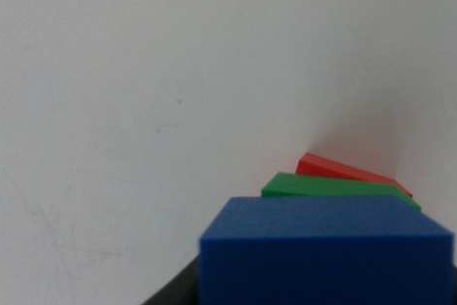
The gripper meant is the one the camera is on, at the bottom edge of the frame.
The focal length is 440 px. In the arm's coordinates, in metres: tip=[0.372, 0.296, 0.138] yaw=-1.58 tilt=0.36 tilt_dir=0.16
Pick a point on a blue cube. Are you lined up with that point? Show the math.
Blue cube: pixel (327, 268)
Going straight down, the gripper lands at: (316, 290)
Offset right in the picture ≈ 0.003 m
Offset up in the picture ≈ 0.011 m
Picture right, in the arm's axes = (cos(yaw), sin(yaw)) = (cos(-1.58), sin(-1.58)) = (-0.009, -1.000)
Picture up, in the arm's axes = (-sin(yaw), cos(yaw)) = (1.000, -0.009)
Move = offset right · picture right + offset up · picture up = 0.003 · (-0.009, -1.000) + 0.011 · (1.000, -0.009) = (0.011, -0.003) m
New position = tip + move = (0.372, 0.296) + (0.011, -0.003) = (0.383, 0.293) m
Distance to move = √(0.011² + (-0.003)²) = 0.011 m
Lined up (within 0.02 m)? 0.011 < 0.02, so yes
